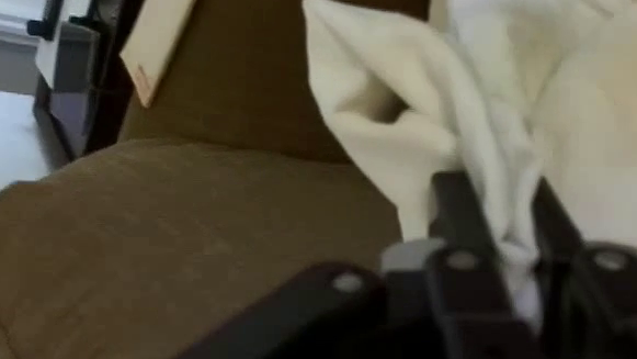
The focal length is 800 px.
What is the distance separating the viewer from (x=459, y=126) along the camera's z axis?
16.4 cm

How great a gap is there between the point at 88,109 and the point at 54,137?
319mm

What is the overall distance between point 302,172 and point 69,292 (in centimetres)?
28.6

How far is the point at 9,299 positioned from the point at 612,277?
32.64 inches

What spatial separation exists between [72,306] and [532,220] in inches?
27.39

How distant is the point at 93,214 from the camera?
862mm

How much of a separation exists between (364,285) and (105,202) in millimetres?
792

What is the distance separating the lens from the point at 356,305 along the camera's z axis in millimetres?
115

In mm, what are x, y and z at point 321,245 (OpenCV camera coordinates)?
(3, 62, 768)

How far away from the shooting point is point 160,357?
674 millimetres

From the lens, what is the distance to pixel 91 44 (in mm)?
1420

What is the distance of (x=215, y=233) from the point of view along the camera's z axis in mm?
795

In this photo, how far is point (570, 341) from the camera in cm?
13.1

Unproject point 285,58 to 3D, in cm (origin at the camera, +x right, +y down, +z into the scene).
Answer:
(-4.0, -14.8, 97.6)

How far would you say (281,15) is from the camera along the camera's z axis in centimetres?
95.8

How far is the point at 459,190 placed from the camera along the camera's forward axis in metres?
0.156

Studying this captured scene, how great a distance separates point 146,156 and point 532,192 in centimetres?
83.0

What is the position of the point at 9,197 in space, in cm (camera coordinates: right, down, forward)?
(-36.2, 2.0, 95.4)
